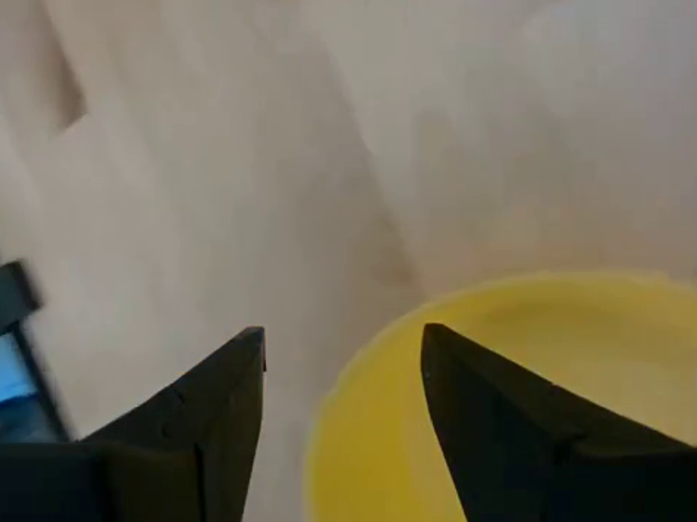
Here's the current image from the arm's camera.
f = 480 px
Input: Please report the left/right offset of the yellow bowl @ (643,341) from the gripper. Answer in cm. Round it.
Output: 7 cm to the right
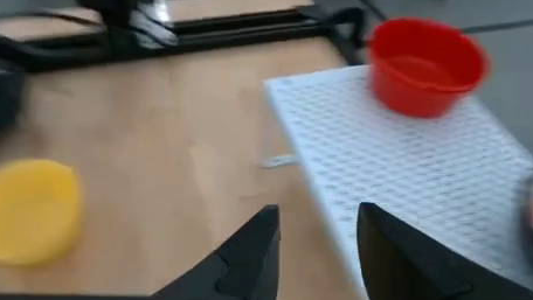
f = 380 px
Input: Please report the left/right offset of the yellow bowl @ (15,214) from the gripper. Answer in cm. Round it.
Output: 31 cm to the left
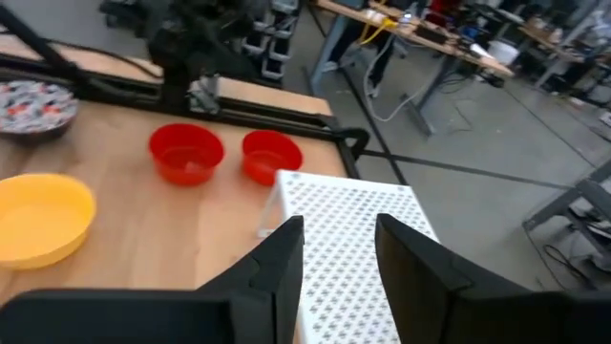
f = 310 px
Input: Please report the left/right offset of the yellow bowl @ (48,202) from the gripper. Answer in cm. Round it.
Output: 34 cm to the left
